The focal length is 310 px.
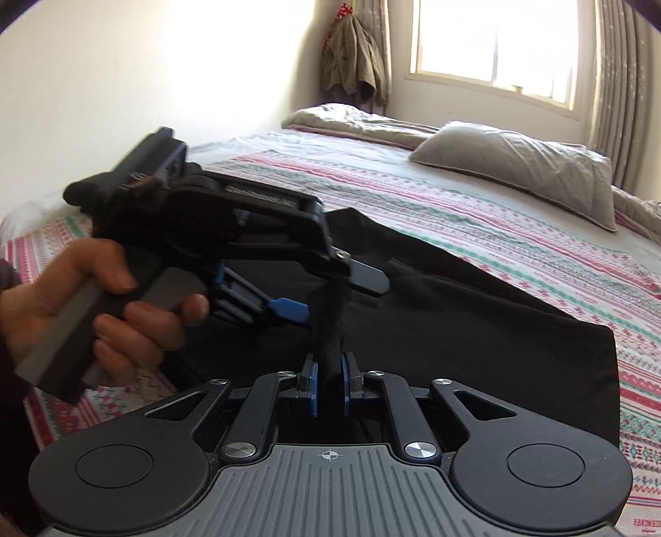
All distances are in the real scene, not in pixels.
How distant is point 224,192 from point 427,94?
2.587m

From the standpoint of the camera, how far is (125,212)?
0.126 meters

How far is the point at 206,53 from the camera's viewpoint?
1.269 meters

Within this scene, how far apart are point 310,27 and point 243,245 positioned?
256.2 centimetres

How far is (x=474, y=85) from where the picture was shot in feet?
6.071

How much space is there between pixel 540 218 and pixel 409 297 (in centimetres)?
50.5

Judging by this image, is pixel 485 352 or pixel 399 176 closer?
pixel 485 352

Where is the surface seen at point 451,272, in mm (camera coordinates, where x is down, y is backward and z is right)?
(-13, -306, 124)

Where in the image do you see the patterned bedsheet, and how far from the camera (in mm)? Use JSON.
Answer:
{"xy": [496, 231], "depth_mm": 449}

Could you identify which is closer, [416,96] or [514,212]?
[514,212]

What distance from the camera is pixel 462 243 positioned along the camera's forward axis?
0.401 m

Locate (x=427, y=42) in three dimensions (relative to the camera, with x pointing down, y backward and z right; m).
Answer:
(-2.028, -1.894, 0.798)

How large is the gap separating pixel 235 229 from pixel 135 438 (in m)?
0.106

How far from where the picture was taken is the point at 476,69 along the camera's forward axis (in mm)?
1836

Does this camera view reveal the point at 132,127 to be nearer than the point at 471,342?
No

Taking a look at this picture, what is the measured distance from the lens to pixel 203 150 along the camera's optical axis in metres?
0.865

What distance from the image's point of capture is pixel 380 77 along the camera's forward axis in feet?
6.623

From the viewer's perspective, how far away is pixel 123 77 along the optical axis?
3.153ft
